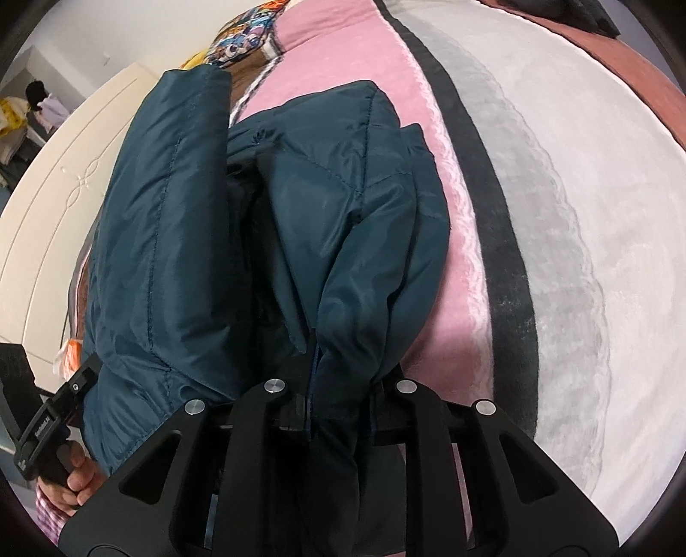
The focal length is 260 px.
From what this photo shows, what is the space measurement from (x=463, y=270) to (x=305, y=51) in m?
0.71

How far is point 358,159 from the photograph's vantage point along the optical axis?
10.5 cm

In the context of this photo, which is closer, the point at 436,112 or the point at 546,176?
the point at 546,176

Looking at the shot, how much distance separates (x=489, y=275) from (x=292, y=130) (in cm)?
13.8

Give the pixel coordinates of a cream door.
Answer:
(56,201)

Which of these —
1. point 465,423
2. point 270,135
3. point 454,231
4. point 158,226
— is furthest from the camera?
point 454,231

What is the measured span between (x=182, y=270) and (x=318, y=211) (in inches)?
2.34

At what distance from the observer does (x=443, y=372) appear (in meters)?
0.13

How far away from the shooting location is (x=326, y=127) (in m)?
0.12

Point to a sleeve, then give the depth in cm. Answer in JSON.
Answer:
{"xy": [163, 193], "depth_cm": 8.9}

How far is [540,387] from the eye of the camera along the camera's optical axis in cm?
10.0

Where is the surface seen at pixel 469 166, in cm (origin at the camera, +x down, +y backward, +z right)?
(-8.1, -16.8, 9.7)

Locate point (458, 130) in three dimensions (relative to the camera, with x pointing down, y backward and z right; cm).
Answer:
(-12.4, -18.5, 10.3)

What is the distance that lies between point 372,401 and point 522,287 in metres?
0.11

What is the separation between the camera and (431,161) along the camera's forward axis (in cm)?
16.3

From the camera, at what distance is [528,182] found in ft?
0.47

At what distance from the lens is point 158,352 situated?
0.256ft

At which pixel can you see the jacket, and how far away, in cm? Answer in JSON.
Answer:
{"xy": [299, 205], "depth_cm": 10.9}

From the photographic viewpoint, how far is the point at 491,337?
0.12m

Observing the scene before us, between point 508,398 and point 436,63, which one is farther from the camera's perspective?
point 436,63
